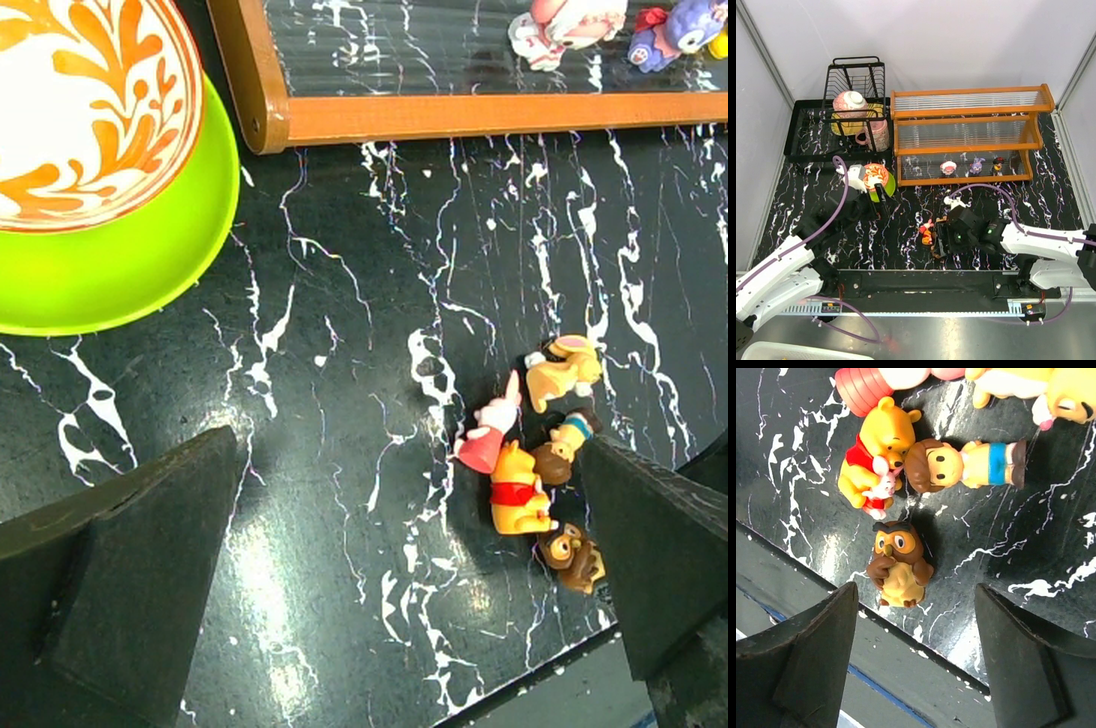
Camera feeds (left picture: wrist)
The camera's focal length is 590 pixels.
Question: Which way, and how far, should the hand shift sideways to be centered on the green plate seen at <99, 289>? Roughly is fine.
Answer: 13 cm left

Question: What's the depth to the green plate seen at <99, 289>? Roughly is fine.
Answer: 24 cm

